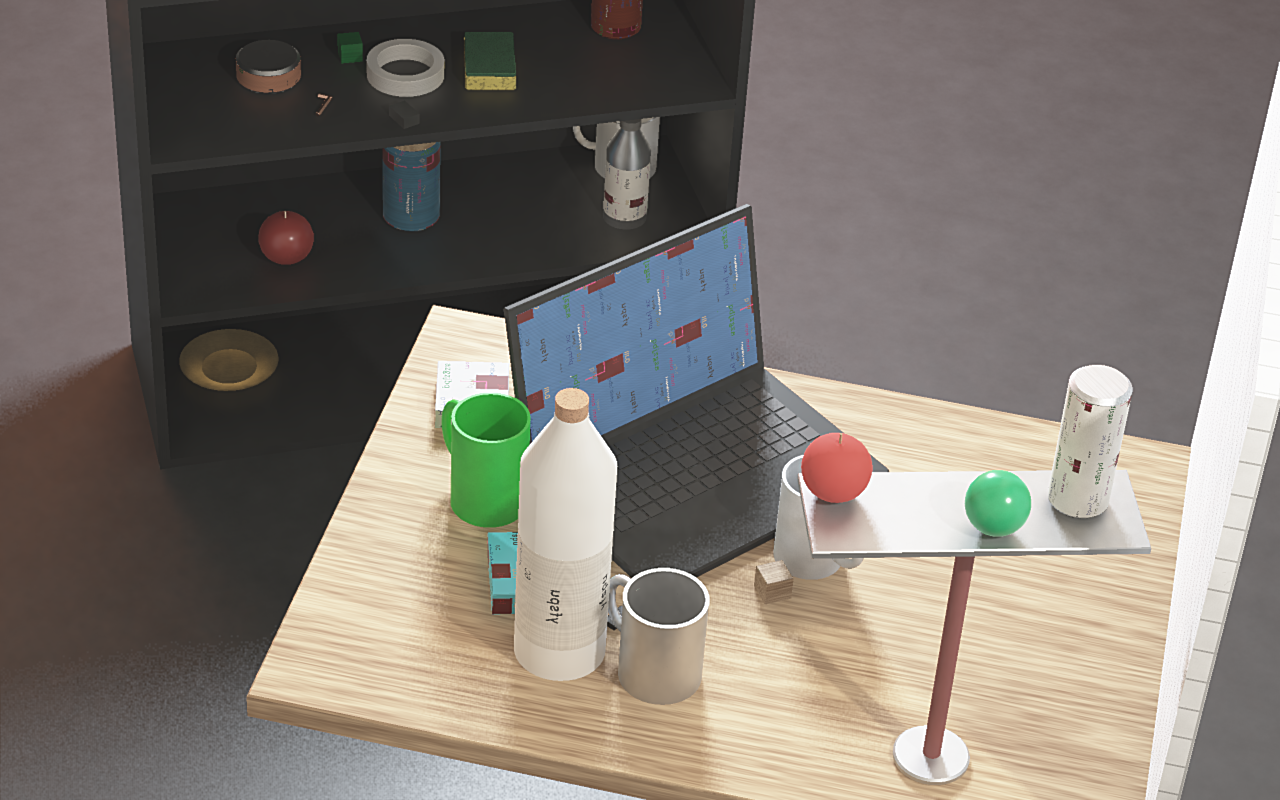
- the can at (1089,441) vs pixel (667,364) farther: pixel (667,364)
- measured depth of the mug at (660,634): 2.66 meters
- viewer distance to pixel (317,428): 4.07 meters
